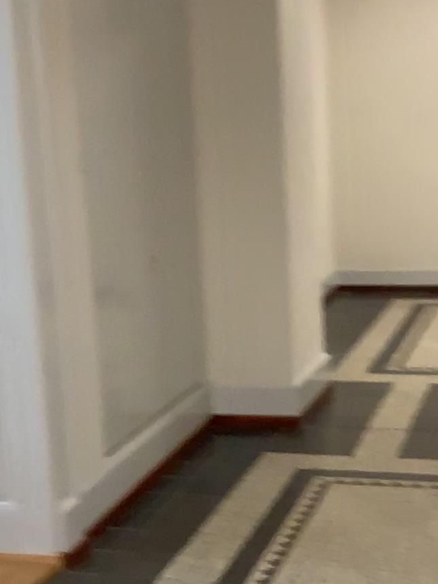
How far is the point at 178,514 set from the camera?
4168mm

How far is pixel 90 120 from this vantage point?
163 inches

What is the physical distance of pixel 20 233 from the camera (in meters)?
3.59

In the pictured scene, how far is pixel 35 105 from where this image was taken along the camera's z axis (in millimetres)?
3615

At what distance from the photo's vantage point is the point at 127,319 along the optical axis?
4504mm

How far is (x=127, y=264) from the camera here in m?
4.50

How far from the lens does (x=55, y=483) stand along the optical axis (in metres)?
3.73

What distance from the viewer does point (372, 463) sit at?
4.61m
